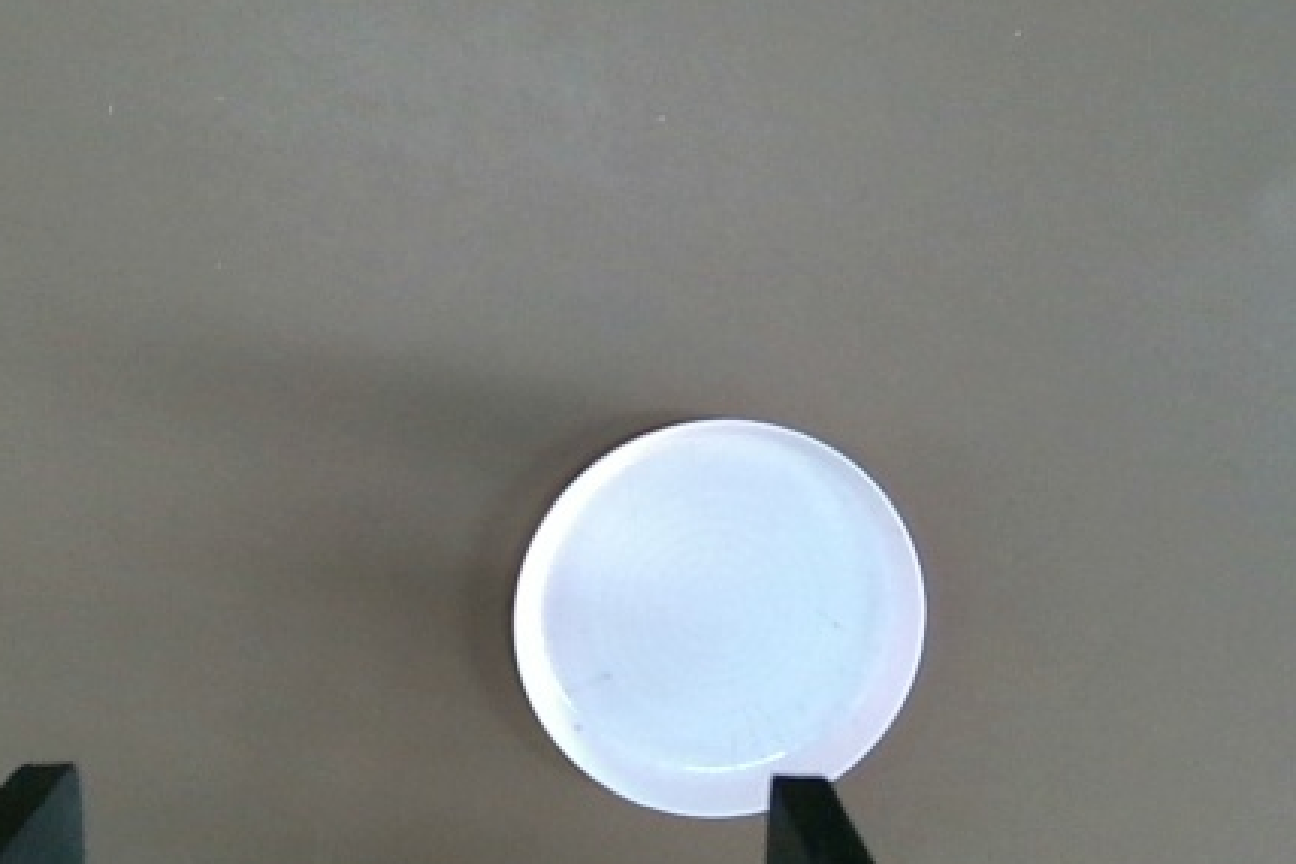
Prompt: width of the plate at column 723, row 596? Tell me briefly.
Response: The plate at column 723, row 596: about 7.3 inches.

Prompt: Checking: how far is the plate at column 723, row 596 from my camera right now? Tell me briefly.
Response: 21.0 inches.

